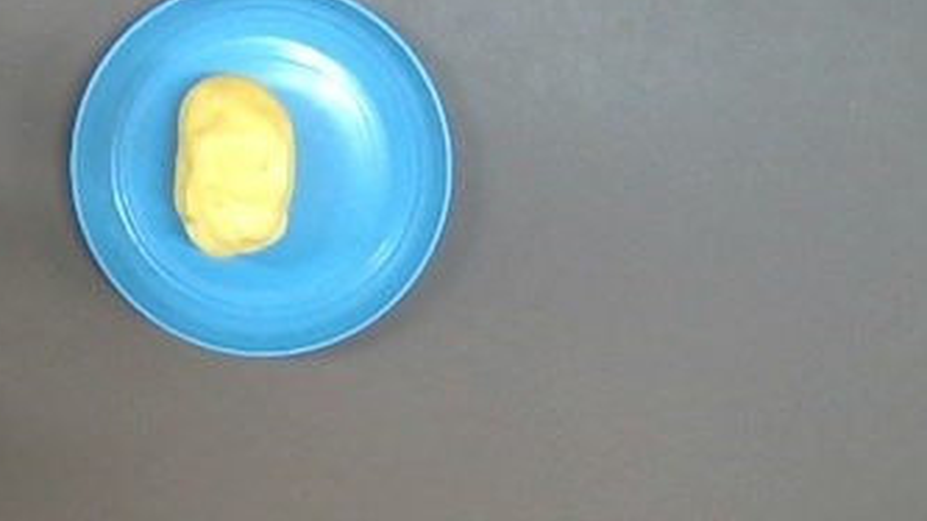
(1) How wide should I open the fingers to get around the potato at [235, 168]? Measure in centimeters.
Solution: 5.9 centimeters.
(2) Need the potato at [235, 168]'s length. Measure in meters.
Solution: 0.088 meters.
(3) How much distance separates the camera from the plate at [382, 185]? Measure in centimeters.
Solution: 56.9 centimeters.
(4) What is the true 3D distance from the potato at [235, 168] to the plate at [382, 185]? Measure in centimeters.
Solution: 8.9 centimeters.
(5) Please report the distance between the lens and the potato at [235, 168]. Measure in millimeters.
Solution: 520 millimeters.
